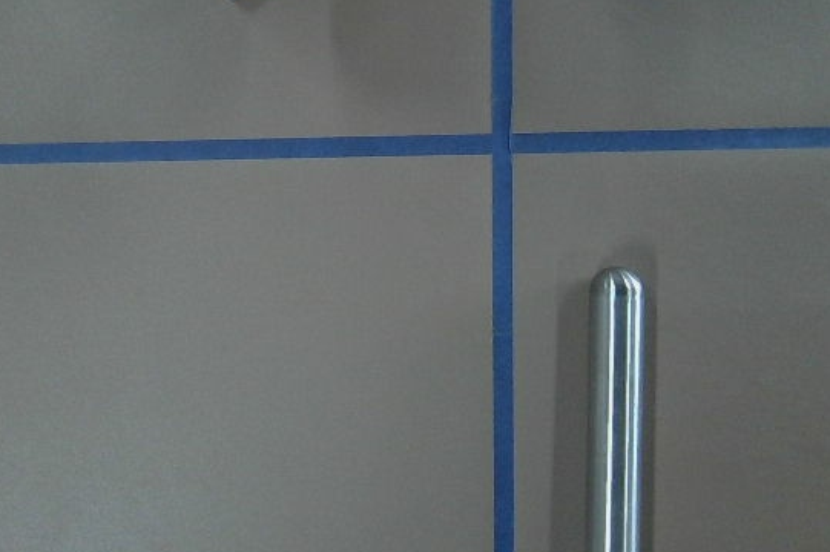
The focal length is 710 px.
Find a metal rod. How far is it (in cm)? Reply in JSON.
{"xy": [617, 433], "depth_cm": 34.1}
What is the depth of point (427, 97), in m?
0.343
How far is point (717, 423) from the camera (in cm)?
34.8
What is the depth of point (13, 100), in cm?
35.1
